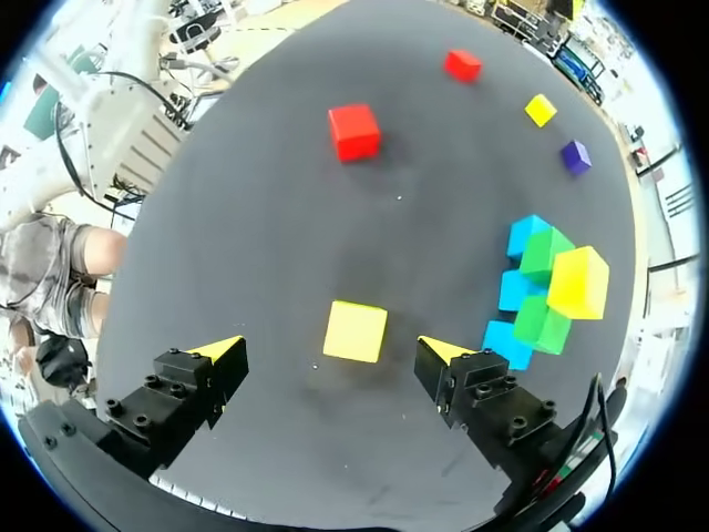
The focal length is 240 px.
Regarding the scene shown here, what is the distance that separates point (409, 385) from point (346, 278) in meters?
0.088

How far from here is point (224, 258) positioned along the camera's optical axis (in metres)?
0.161

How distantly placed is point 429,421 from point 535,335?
9.9cm

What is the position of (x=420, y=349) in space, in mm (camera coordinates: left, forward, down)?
(-35, 94, 40)

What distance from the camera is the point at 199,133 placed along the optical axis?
0.593ft

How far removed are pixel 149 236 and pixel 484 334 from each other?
0.299 metres

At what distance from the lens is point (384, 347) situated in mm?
146

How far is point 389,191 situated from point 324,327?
10.6 cm

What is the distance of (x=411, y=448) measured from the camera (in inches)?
5.18

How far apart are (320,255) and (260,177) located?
7.9 centimetres

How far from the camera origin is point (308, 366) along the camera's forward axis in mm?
147

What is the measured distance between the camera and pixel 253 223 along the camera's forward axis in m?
0.163

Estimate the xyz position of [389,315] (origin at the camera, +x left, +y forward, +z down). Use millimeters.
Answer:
(-32, 149, 37)

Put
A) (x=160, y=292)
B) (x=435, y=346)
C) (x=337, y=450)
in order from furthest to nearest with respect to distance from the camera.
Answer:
(x=160, y=292) > (x=337, y=450) > (x=435, y=346)

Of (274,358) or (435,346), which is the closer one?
(435,346)

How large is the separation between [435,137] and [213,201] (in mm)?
193

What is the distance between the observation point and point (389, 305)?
0.150m

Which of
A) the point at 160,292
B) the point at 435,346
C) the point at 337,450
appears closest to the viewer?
the point at 435,346

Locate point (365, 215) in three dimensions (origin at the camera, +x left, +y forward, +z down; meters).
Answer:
(-0.017, 0.160, -0.030)

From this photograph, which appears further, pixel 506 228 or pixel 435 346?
pixel 506 228

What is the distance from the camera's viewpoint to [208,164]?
17.4cm

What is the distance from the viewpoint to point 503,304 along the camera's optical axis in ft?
0.467
